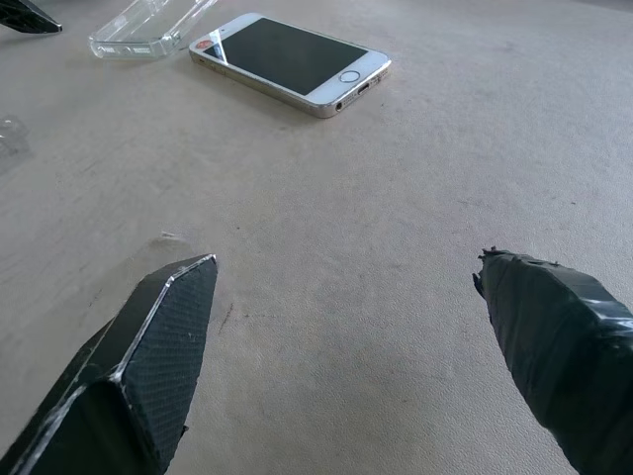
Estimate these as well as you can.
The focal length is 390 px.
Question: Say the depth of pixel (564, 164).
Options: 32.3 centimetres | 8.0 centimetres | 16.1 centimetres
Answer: 16.1 centimetres

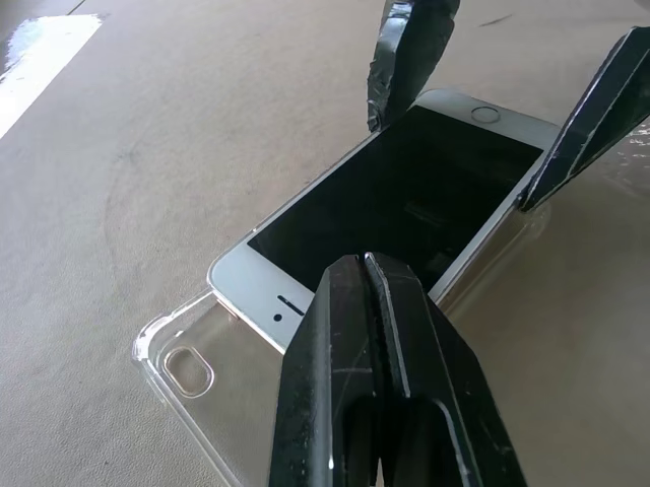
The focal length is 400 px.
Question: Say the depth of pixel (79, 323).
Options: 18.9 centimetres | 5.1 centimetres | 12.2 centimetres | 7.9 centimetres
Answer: 12.2 centimetres

